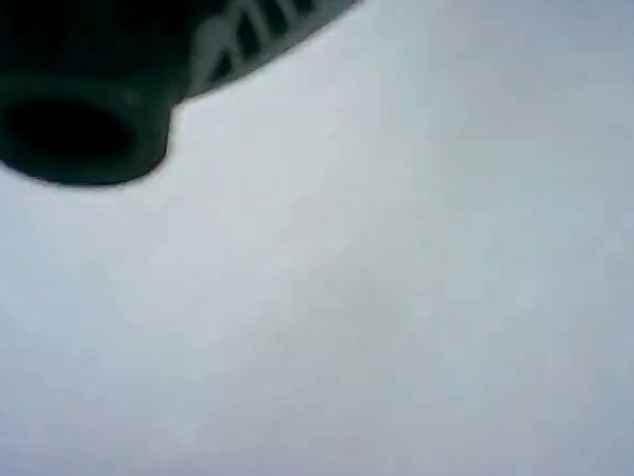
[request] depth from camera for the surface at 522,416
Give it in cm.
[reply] 28.5 cm
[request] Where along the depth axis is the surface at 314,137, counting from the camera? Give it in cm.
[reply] 25.1 cm
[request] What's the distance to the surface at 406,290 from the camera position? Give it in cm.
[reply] 26.6 cm
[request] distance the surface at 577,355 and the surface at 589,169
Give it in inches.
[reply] 4.0 in
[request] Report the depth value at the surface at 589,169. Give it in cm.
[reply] 26.5 cm
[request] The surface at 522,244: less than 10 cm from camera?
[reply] No
